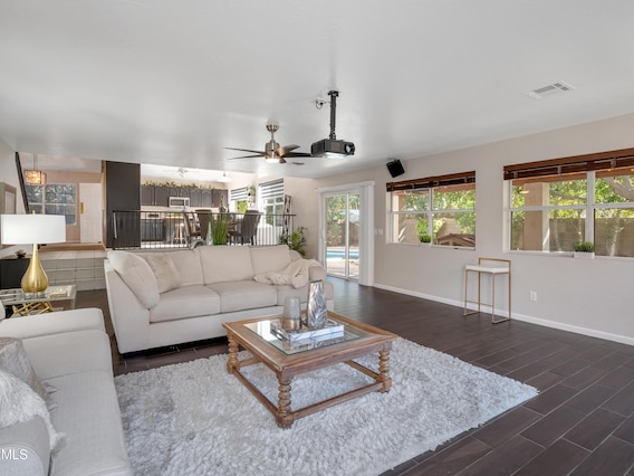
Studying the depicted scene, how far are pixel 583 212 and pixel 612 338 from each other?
55.1 inches

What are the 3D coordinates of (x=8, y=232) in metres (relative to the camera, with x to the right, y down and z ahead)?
(-2.57, -0.04, 2.79)

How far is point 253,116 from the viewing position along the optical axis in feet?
12.1

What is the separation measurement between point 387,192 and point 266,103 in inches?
147

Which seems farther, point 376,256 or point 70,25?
point 376,256

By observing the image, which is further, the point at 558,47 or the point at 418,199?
the point at 418,199

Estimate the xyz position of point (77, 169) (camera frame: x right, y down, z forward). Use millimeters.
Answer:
(-7118, -2039, 10049)

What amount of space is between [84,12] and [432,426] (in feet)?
10.1

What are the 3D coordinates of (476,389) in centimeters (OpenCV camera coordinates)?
(115, 110, 255)

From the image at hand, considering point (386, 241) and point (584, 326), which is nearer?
point (584, 326)

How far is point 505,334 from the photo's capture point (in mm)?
3914

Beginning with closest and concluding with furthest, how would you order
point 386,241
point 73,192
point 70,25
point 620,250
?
point 70,25 → point 620,250 → point 386,241 → point 73,192

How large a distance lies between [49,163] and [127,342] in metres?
8.67

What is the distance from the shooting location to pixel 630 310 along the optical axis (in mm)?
3670

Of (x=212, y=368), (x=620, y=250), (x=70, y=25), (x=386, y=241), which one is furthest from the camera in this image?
(x=386, y=241)

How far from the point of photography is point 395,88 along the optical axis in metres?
2.98

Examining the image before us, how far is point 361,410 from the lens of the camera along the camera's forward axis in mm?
2224

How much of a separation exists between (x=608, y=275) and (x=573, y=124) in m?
1.71

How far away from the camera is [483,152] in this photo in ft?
16.2

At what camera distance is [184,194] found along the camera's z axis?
40.3ft

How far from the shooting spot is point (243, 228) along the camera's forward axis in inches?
296

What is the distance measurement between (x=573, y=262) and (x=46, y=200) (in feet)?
42.7

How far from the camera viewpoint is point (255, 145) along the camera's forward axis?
5.03 metres
